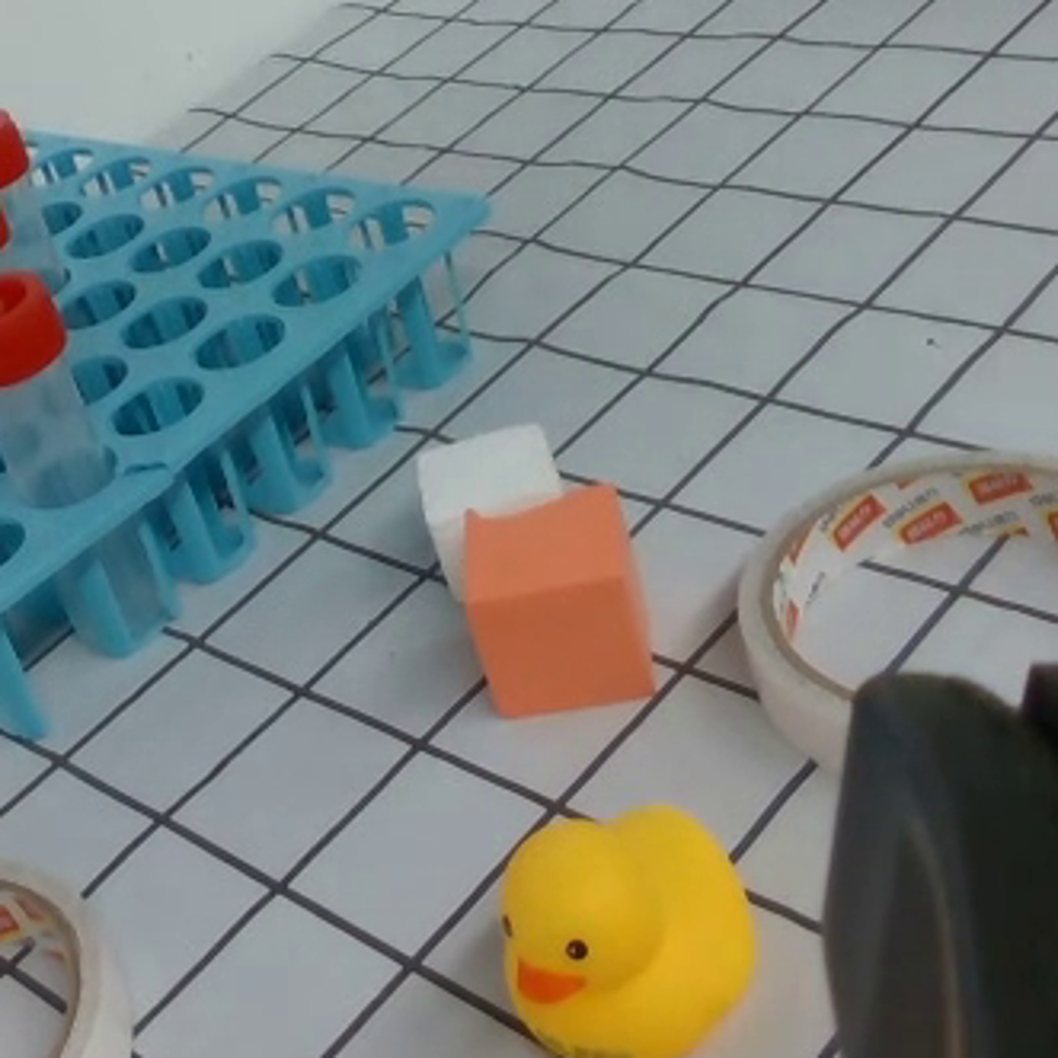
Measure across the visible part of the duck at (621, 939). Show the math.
True size ≈ 4.6 cm
Edge pixels: (506, 948), (755, 929)
Apparent size = √((755 − 506)² + (948 − 929)²) = 250 px
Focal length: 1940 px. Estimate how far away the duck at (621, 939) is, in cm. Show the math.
Distance = focal length × true size ÷ apparent size = 1940 × 4.6 ÷ 250 = 35.7 cm
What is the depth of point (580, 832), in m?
0.347
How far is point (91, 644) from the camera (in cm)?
50.3
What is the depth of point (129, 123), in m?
0.791
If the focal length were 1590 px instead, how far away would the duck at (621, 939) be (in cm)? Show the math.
Distance = focal length × true size ÷ apparent size = 1590 × 4.6 ÷ 250 = 29.3 cm
